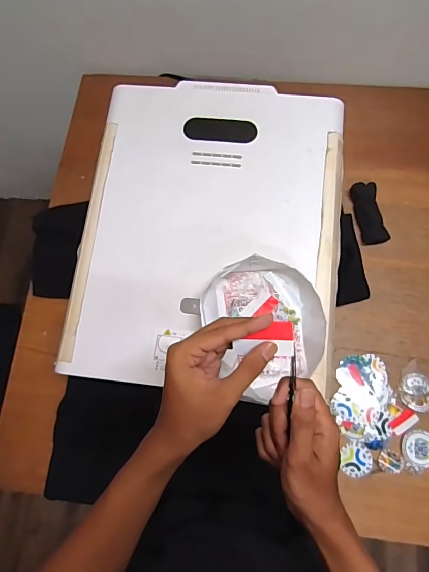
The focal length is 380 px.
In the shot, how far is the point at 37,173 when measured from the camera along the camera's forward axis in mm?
1948

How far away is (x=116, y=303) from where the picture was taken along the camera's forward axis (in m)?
0.574

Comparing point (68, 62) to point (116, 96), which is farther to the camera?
point (68, 62)

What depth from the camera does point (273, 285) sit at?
0.558 metres

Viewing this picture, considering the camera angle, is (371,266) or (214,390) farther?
(371,266)

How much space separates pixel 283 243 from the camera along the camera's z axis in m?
0.585

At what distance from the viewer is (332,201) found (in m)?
0.597

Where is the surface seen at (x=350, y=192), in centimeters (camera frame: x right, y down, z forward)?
(27.5, -19.0, 76.5)

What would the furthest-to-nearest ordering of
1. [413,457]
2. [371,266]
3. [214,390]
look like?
[371,266], [413,457], [214,390]

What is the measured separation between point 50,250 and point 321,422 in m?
0.644

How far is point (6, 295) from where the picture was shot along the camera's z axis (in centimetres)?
173.9

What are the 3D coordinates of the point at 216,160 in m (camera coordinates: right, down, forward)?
(0.004, -0.208, 0.626)

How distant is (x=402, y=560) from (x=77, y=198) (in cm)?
151.6

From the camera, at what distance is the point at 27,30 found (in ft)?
5.384

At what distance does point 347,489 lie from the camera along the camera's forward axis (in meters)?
0.652

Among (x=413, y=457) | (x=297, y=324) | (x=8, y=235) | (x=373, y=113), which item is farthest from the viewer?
(x=8, y=235)

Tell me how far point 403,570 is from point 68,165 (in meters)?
1.605

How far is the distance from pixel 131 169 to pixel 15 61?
60.16 inches

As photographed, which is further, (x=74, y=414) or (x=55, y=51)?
(x=55, y=51)

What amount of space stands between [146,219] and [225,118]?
22.5 centimetres

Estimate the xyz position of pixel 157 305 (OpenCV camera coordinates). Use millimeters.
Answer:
(-86, 30, 571)

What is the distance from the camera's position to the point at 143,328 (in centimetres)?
56.7

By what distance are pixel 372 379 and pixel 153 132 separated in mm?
579
